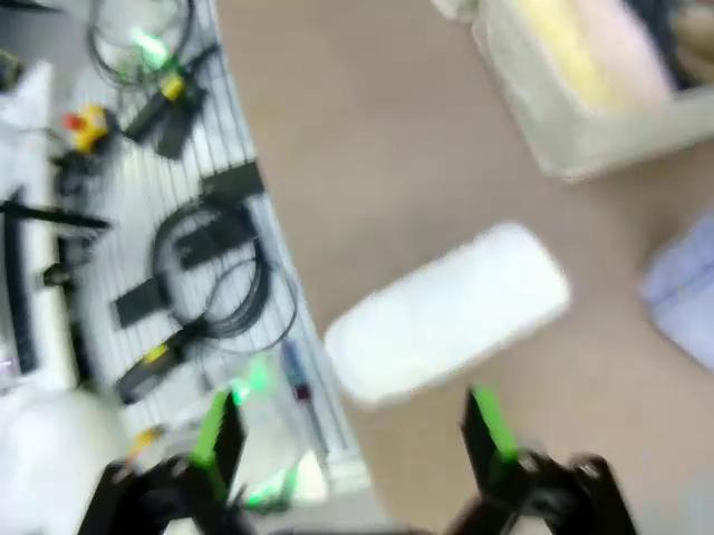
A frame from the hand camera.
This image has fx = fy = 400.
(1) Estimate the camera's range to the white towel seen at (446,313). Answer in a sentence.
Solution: The white towel seen at (446,313) appears at a camera distance of 0.324 m.
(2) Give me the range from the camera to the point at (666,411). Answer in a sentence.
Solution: In camera coordinates, the point at (666,411) has a depth of 0.324 m.
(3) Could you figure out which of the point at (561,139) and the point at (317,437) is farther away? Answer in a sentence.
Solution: From the camera's viewpoint, the farther of the point at (561,139) and the point at (317,437) is the point at (317,437).
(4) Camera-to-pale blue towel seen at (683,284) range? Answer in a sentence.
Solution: The pale blue towel seen at (683,284) lies at roughly 0.263 m from the camera.
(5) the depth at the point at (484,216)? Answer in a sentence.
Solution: Seen from the camera, the point at (484,216) lies at a depth of 0.388 m.
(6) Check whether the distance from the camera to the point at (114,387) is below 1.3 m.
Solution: Yes.
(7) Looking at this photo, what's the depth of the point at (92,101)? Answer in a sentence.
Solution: From where the picture was taken, the point at (92,101) is about 0.740 m away.
